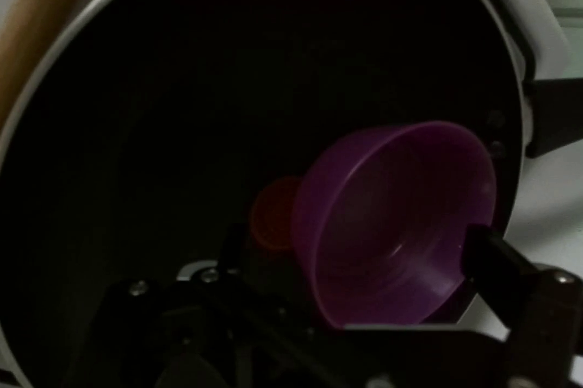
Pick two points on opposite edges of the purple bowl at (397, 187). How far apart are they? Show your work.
Actual span ≈ 11.3 cm
Edges: (291, 230), (491, 218)
Span in pixels = √((491 - 291)² + (230 - 218)²) = 200 px
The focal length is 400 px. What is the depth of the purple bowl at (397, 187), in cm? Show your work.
Depth = focal length · actual span / span in pixels = 400 · 11.3 / 200 = 22.6 cm
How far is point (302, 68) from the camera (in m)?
0.195
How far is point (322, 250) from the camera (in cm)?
24.8
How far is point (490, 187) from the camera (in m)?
0.216
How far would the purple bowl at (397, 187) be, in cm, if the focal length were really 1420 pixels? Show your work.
Depth = focal length · actual span / span in pixels = 1420 · 11.3 / 200 = 80.2 cm
